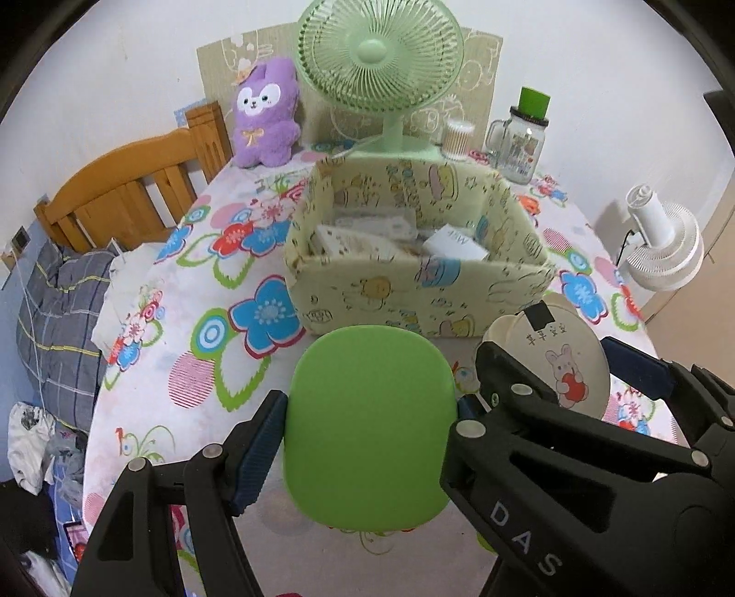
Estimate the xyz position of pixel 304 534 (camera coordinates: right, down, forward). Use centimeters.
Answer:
(-4.9, 15.8, 16.1)

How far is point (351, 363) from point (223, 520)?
0.270ft

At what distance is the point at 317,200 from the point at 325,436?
206 millimetres

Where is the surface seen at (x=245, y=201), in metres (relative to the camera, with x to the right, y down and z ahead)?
(-0.196, -0.187, 0.381)

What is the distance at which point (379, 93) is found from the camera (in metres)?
0.270

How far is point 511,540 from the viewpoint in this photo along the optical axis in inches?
1.65

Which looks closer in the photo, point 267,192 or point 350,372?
point 350,372

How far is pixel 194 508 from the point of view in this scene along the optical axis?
4.7 cm

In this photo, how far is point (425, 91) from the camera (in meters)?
0.267

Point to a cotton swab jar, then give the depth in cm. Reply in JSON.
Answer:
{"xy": [457, 138], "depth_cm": 42.3}

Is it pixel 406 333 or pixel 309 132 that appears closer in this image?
pixel 406 333

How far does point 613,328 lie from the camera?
25.8 centimetres

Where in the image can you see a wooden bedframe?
(124,188)

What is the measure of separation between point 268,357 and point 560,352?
0.224m

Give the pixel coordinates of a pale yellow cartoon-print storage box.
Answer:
(414, 257)

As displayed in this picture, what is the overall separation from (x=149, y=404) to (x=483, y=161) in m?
0.657

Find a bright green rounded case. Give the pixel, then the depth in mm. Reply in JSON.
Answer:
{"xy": [368, 427], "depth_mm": 106}

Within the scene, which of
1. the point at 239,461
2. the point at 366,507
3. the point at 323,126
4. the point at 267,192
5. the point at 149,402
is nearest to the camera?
the point at 239,461

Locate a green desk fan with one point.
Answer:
(379,69)

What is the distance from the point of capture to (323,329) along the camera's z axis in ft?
0.778

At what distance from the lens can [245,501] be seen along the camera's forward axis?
2.50 inches

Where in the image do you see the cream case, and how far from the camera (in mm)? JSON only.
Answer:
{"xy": [558, 358], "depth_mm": 117}

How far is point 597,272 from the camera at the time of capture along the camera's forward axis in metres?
0.310
